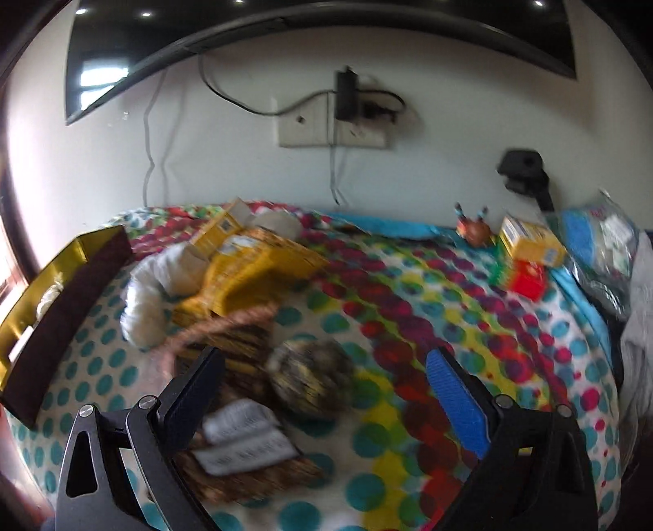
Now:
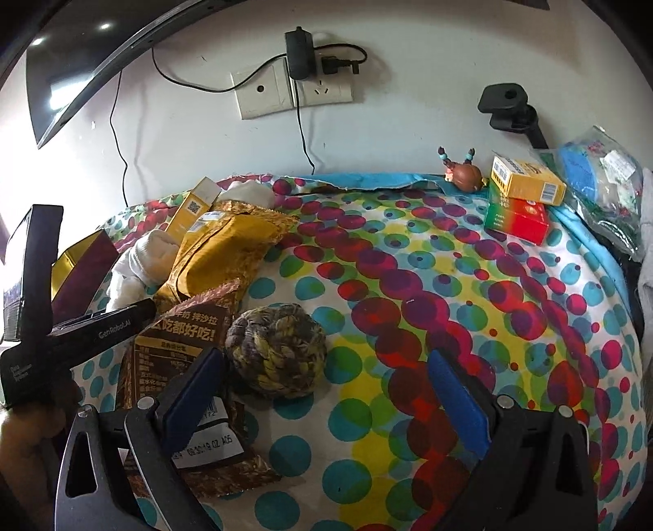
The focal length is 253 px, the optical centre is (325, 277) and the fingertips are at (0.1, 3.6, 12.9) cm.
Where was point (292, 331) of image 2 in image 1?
[334, 365]
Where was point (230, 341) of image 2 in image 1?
[275, 366]
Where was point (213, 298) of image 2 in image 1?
[252, 321]
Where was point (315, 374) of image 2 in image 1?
[344, 400]
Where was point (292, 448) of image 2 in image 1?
[320, 462]
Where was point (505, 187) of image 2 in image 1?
[512, 249]
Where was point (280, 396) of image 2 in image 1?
[312, 417]
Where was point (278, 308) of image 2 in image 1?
[322, 343]
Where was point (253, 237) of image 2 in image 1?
[287, 270]
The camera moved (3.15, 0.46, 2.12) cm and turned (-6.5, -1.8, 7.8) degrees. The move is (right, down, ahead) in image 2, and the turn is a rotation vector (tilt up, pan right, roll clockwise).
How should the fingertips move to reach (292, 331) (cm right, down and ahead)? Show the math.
Same point in image 1: (334, 365)
Lens distortion: small
Corrected for the turn = (334, 365) rotated by (6.5, 1.8, -7.8) degrees = (351, 332)
Shift in x = 351 - 292 = 59 px
Pixels from centre = 351 - 325 = 26 px
Depth = (focal length * move right - pixels from centre * move ahead) / shift = (253 * 3.15 - 26 * 2.12) / 59 = (796.95 - 55.12) / 59 = 741.83 / 59 = 12.6 cm
Right of the camera = (x - centre x) * depth / focal length = (292 - 325) * 12.6 / 253 = -1.6 cm
Down from the camera = (y - centre y) * depth / focal length = (331 - 277) * 12.6 / 253 = 2.7 cm
From the fingertips = (right, down, depth) - fingertips = (-1.6, 2.7, 12.6) - (0.1, 3.6, 12.9) = (-1.7, -0.9, -0.3) cm
Would closing now pinch that exact spot? yes
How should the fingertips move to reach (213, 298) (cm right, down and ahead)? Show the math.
Same point in image 1: (252, 321)
Lens distortion: too large to triangulate
Estimated depth: about 13.7 cm
Right of the camera: about -6.6 cm
Down from the camera: about 1.2 cm
From the fingertips = (right, down, depth) - fingertips = (-6.6, 1.2, 13.7) - (0.1, 3.6, 12.9) = (-6.7, -2.4, 0.8) cm
Would closing now pinch that exact spot? no
